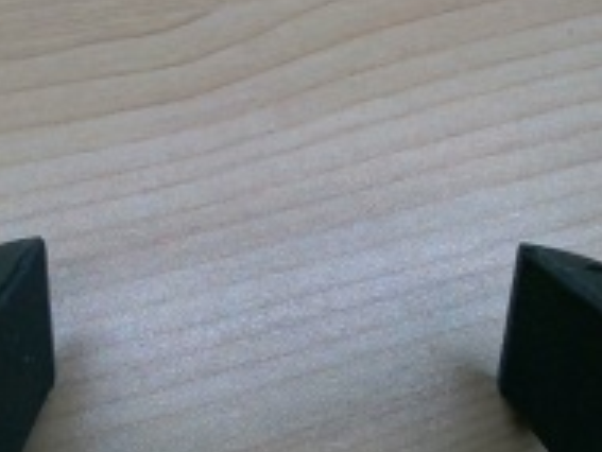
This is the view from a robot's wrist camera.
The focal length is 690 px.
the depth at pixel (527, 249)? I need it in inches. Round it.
I'd say 4 in.

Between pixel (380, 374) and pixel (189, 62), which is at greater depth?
It would be pixel (189, 62).

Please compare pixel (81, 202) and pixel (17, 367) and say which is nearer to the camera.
Pixel (17, 367) is closest.

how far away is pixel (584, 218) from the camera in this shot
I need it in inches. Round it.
About 5 in.

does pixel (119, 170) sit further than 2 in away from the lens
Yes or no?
yes

